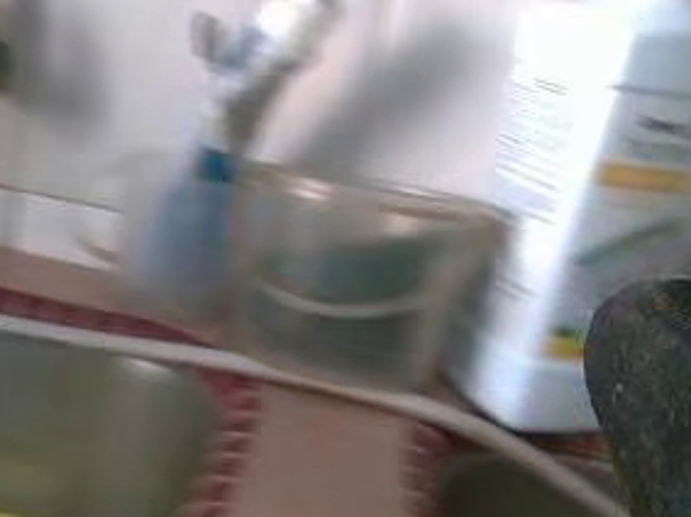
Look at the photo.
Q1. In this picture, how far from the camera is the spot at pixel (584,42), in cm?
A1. 42.7 cm

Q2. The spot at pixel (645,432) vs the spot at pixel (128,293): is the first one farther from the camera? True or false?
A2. false

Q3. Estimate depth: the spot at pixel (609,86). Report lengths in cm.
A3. 41.8 cm

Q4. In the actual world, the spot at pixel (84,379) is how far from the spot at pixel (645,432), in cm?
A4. 41.3 cm

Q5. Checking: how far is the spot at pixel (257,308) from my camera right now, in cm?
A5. 44.3 cm

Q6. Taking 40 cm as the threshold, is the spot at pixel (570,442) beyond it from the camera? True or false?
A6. true

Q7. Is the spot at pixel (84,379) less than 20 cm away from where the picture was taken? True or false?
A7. false

